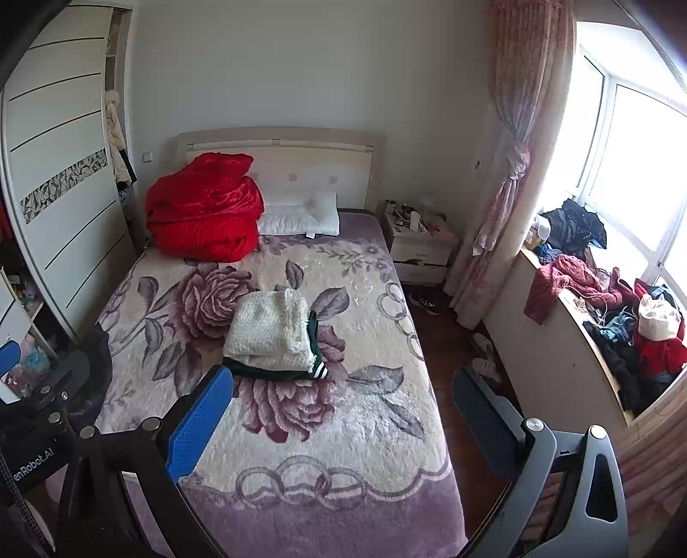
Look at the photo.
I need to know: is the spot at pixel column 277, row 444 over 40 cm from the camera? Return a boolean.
true
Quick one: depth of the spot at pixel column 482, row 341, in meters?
1.537 m
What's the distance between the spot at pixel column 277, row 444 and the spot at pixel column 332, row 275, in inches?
32.7 in
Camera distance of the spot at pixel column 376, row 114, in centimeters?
139.1 cm
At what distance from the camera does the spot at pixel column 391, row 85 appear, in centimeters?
124.6 cm
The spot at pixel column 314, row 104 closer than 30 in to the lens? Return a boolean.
false
